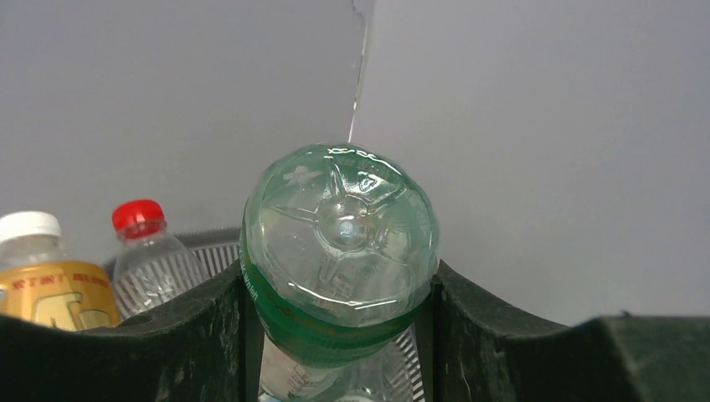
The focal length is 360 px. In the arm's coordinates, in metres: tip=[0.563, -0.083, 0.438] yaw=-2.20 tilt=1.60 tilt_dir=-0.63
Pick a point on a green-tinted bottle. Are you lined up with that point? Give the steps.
Green-tinted bottle: pixel (339, 231)
Spot straight below the gripper: (341, 248)
Error right in the image ≈ -0.004 m
Error up in the image ≈ -0.027 m (as if seen from straight overhead; perspective puts the point's pixel above the landing spot)
Image right, in the arm's axes = (cos(yaw), sin(yaw)) = (cos(-2.20), sin(-2.20)) = (-0.589, -0.808)
Image up, in the arm's axes = (-sin(yaw), cos(yaw)) = (0.808, -0.589)
Move = error right × image right + error up × image up = -0.004 × (-0.589, -0.808) + (-0.027) × (0.808, -0.589) = (-0.019, 0.019) m
Target = tip + move = (0.563, -0.083) + (-0.019, 0.019) = (0.544, -0.064) m
Length of the move = √((-0.019)² + 0.019²) = 0.027 m
Lined up (within 0.02 m)? 0.027 ≥ 0.02, so no
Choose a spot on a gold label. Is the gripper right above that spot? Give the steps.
Gold label: pixel (42, 280)
Spot straight below the gripper: (341, 248)
Error right in the image ≈ -0.149 m
Error up in the image ≈ 0.010 m (as if seen from straight overhead; perspective puts the point's pixel below the landing spot)
Image right, in the arm's axes = (cos(yaw), sin(yaw)) = (cos(-2.20), sin(-2.20)) = (-0.589, -0.808)
Image up, in the arm's axes = (-sin(yaw), cos(yaw)) = (0.808, -0.589)
Move = error right × image right + error up × image up = -0.149 × (-0.589, -0.808) + 0.010 × (0.808, -0.589) = (0.096, 0.115) m
Target = tip + move = (0.563, -0.083) + (0.096, 0.115) = (0.659, 0.032) m
Length of the move = √(0.096² + 0.115²) = 0.150 m
Lined up (within 0.02 m)? 0.150 ≥ 0.02, so no
